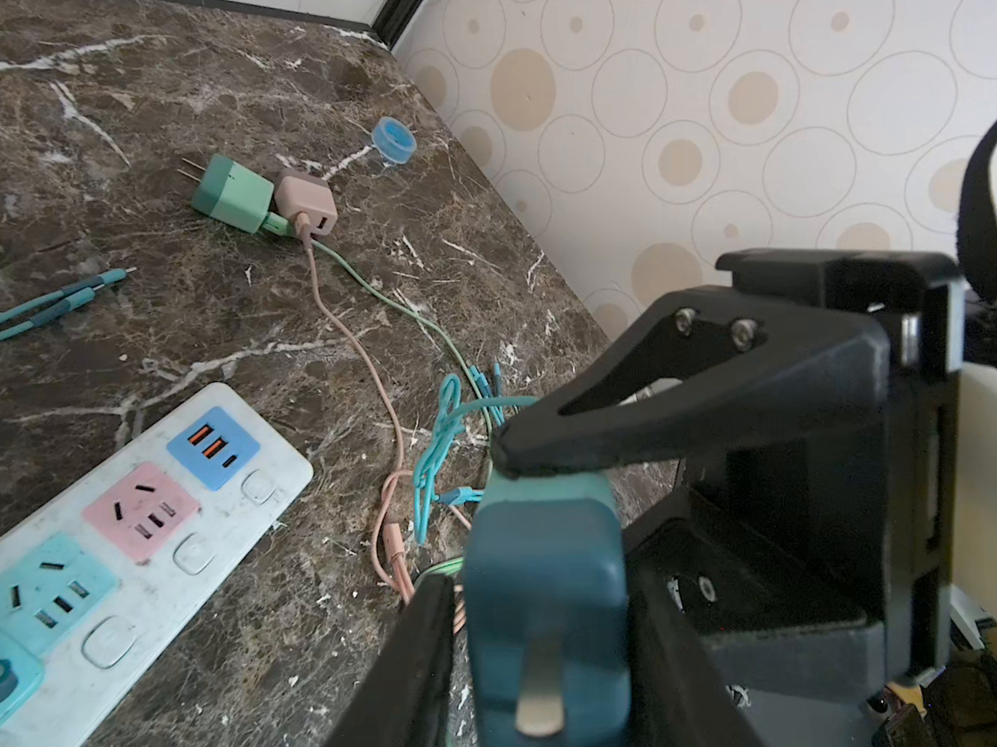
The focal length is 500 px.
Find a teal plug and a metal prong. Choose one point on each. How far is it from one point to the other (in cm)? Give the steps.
Teal plug: pixel (546, 578), depth ≈ 7.7 cm
Metal prong: pixel (539, 688), depth ≈ 7.3 cm
Offset across the image ≈ 1.3 cm
Depth offset = 7.7 − 7.3 = 0.4 cm
Distance = √(offset across the image² + depth offset²) = √(1.3² + 0.4²) = 1.4 cm
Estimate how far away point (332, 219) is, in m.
0.433
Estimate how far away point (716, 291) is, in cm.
14.1
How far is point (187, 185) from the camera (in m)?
0.382
